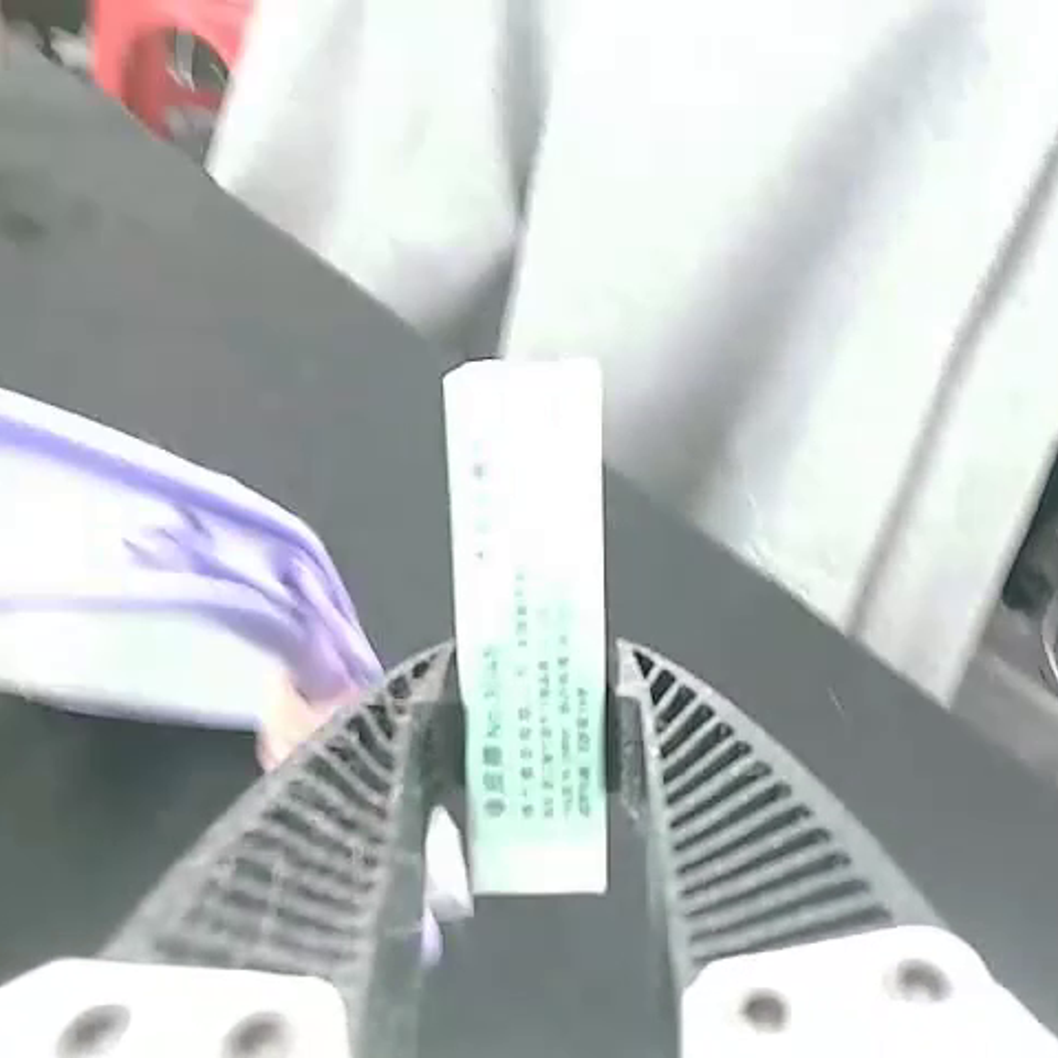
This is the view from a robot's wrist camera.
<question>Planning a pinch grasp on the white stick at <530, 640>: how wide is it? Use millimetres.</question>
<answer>19 millimetres</answer>
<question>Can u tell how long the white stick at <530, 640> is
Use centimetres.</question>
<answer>6.8 centimetres</answer>
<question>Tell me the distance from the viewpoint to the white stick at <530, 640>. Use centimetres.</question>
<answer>12.5 centimetres</answer>
